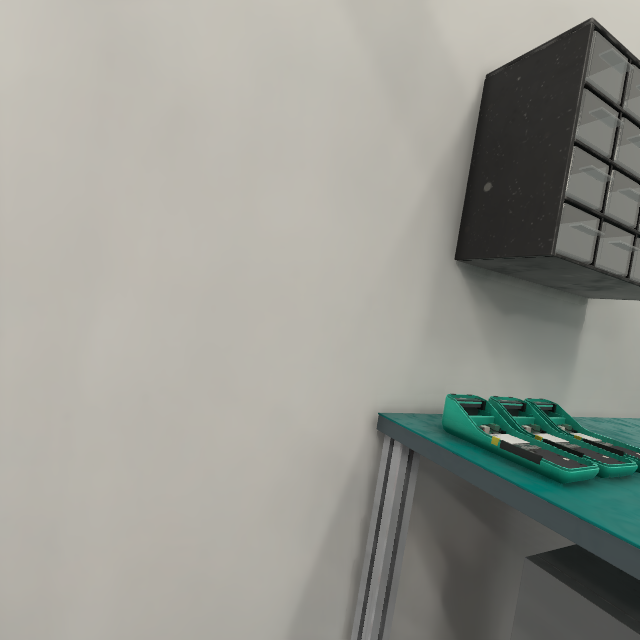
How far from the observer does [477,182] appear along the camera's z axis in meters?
0.612

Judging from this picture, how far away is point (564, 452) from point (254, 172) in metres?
0.489

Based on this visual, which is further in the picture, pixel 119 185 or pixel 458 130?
pixel 458 130

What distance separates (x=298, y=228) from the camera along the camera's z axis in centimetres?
50.2

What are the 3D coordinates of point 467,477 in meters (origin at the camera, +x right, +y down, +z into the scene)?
(0.162, 0.173, 0.430)

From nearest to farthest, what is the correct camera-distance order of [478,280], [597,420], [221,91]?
[221,91] → [478,280] → [597,420]

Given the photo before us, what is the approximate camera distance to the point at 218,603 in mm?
500

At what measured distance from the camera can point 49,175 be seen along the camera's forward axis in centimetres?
37.7

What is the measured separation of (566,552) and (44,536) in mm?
627

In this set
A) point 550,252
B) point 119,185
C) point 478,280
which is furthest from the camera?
point 478,280

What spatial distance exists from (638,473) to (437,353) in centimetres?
28.6

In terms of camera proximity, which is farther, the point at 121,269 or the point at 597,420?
the point at 597,420

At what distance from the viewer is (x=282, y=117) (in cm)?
47.9

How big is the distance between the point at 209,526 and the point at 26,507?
194 mm

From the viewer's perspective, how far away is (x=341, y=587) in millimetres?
591

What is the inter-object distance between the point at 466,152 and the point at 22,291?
62.3 cm

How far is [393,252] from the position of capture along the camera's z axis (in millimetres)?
576

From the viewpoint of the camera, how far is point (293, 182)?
19.42 inches

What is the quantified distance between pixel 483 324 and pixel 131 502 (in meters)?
0.585

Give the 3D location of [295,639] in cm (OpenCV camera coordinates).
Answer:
(-3.5, 45.7, 56.1)

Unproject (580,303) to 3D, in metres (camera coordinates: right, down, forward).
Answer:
(0.540, -0.034, 0.812)

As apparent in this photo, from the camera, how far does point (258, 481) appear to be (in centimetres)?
51.0

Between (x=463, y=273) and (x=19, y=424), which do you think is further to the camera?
(x=463, y=273)
